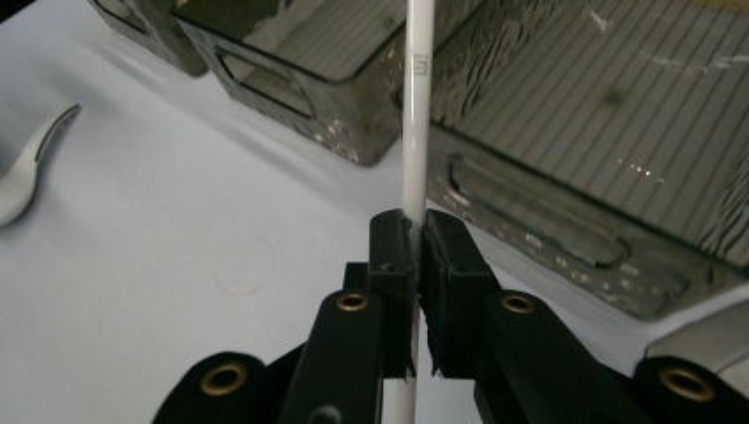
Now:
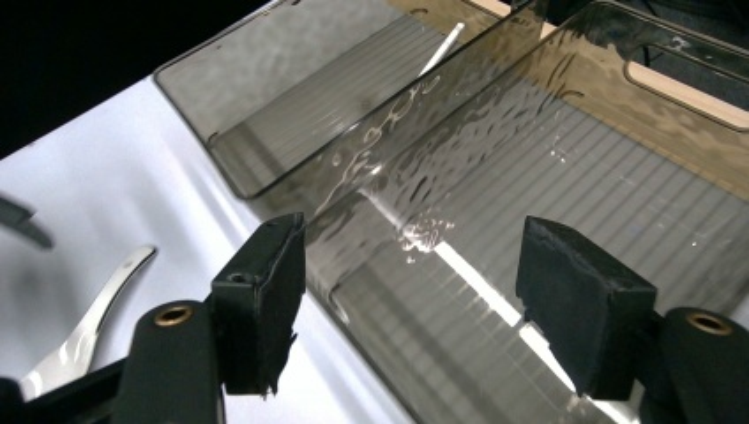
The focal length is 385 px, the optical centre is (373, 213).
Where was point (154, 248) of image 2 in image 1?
[75, 104]
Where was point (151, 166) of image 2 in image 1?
[61, 54]
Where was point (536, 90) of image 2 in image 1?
out of view
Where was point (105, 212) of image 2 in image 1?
[23, 93]
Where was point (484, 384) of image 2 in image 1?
hidden
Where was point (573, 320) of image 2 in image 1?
on the gripper
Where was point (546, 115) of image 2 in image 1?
out of view
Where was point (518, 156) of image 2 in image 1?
out of view
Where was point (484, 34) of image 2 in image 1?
out of view
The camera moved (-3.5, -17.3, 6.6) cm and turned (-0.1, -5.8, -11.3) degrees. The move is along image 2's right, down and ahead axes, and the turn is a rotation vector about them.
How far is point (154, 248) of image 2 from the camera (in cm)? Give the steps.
Same point in image 1: (75, 104)
Lens distortion: small
Corrected for the turn = (75, 104) rotated by (0.1, 5.8, 11.3) degrees = (157, 61)
Parallax in y = 61 − 248 = -187 px
Pixels from centre = 61 − 213 = -152 px
Depth = (focal length × move down − pixels from centre × move ahead) / parallax = (385 × (-17.3) − (-152) × 6.6) / (-187) = (-6660.5 − (-1003.2)) / (-187) = -5657.3 / (-187) = 30.3 cm
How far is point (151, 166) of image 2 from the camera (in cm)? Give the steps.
Same point in image 1: (61, 54)
Lens distortion: small
Corrected for the turn = (61, 54) rotated by (0.1, 5.8, 11.3) degrees = (154, 13)
Parallax in y = 13 − 166 = -153 px
Pixels from centre = 13 − 213 = -200 px
Depth = (focal length × move down − pixels from centre × move ahead) / parallax = (385 × (-17.3) − (-200) × 6.6) / (-153) = (-6660.5 − (-1320)) / (-153) = -5340.5 / (-153) = 34.9 cm
